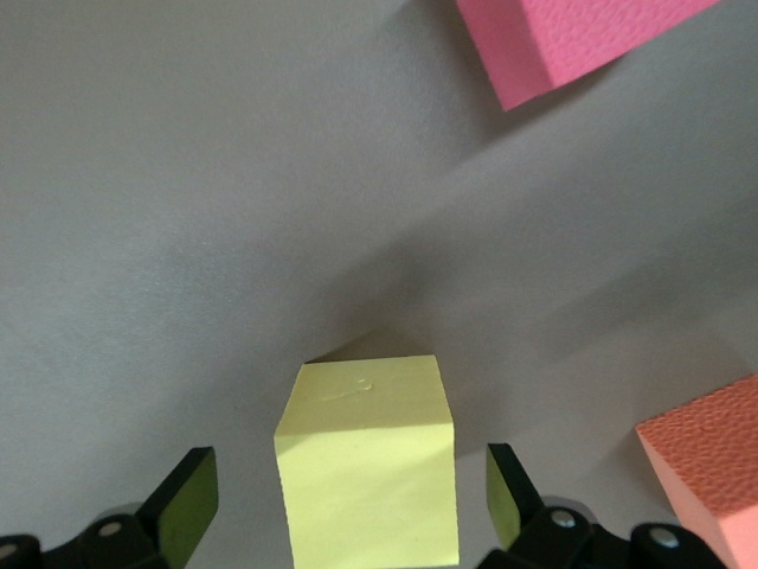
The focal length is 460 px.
1. To slide the yellow block located at (x=364, y=433) away from the red block located at (x=701, y=445), which way should I push it, left or right, from the camera's view?
left
2. Would telling the robot to swing its gripper leftward in the camera frame send it toward it or away from it, with respect to the red block located at (x=701, y=445)?
away from it
